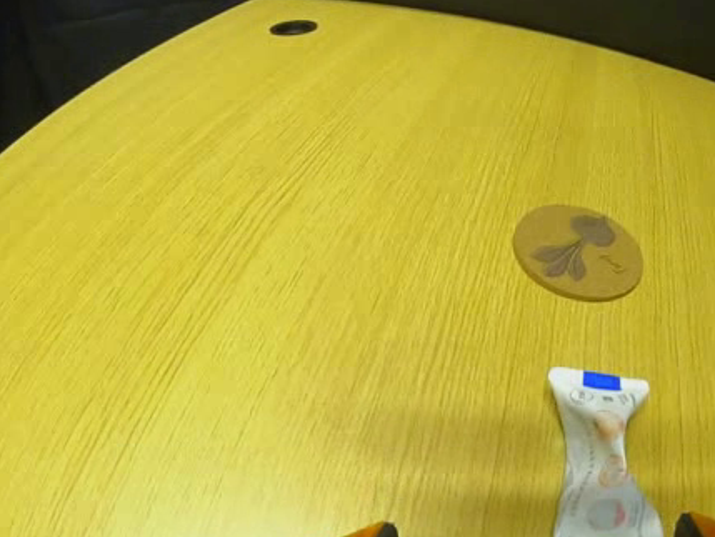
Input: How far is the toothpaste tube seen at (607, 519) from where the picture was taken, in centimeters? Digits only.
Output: 17.5
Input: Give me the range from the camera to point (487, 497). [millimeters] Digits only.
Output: 202
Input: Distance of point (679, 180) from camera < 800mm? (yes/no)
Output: Yes
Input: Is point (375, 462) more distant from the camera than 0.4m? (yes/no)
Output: No
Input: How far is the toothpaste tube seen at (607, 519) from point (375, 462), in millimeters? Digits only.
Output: 102
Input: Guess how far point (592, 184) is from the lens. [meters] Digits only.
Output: 0.348
